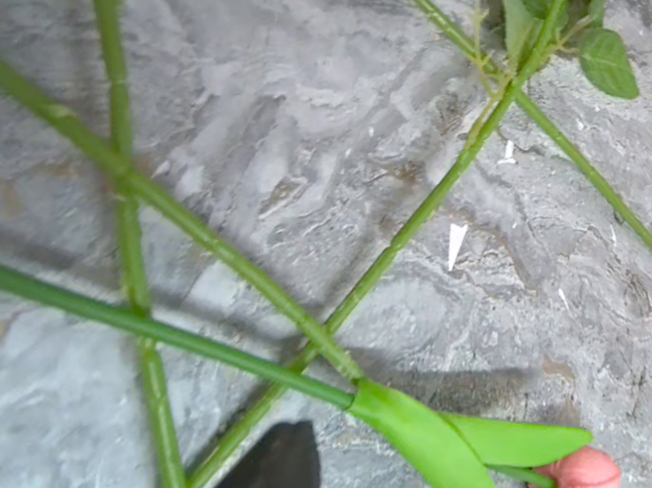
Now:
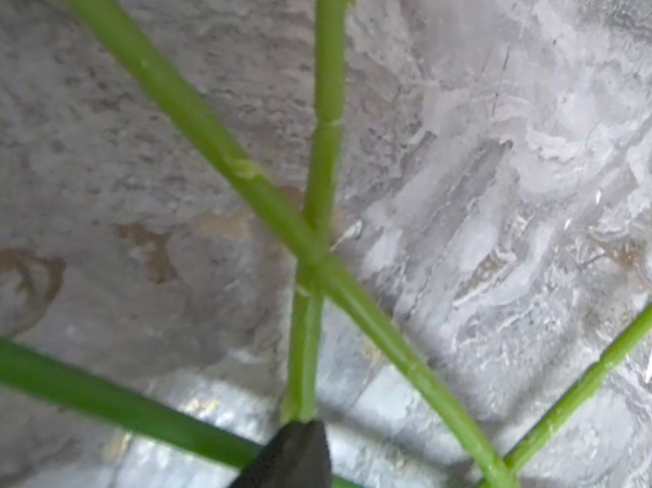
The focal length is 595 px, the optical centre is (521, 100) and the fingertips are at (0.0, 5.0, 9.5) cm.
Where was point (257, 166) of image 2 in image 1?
[66, 111]
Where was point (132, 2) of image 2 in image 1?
out of view
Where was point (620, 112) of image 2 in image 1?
[377, 67]
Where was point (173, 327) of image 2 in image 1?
[29, 244]
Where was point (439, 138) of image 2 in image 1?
[221, 97]
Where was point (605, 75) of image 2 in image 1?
[357, 41]
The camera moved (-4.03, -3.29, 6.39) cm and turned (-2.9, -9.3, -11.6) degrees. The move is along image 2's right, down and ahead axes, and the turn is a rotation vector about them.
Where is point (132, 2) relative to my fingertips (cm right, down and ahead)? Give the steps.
In image 1: out of view, so can't triangulate
Depth ≈ 9.0 cm
Right of the camera = (x - centre x) * depth / focal length = (132 - 521) * 9.0 / 595 = -5.9 cm
Down from the camera = (y - centre y) * depth / focal length = (2 - 100) * 9.0 / 595 = -1.5 cm
From the fingertips = (right, down, depth) - fingertips = (-5.9, -1.5, 9.0) - (0.0, 5.0, 9.5) = (-5.9, -6.5, -0.5) cm
Would closing now pinch that exact spot? no
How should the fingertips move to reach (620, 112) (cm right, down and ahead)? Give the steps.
In image 1: (377, 67)
Lens distortion: small
With the camera's turn undone = (377, 67) rotated by (2.9, 9.3, 11.6) degrees = (487, 20)
Shift in x = 487 - 620 = -133 px
Pixels from centre = 487 - 521 = -34 px
Depth = (focal length * move right - pixels from centre * move ahead) / shift = (595 * (-4.03) - (-34) * 6.39) / (-133) = (-2397.85 - (-217.26)) / (-133) = -2180.59 / (-133) = 16.4 cm
Right of the camera = (x - centre x) * depth / focal length = (620 - 521) * 16.4 / 595 = 2.7 cm
Down from the camera = (y - centre y) * depth / focal length = (112 - 100) * 16.4 / 595 = 0.3 cm
From the fingertips = (right, down, depth) - fingertips = (2.7, 0.3, 16.4) - (0.0, 5.0, 9.5) = (2.7, -4.7, 6.9) cm
Would closing now pinch that exact spot? no
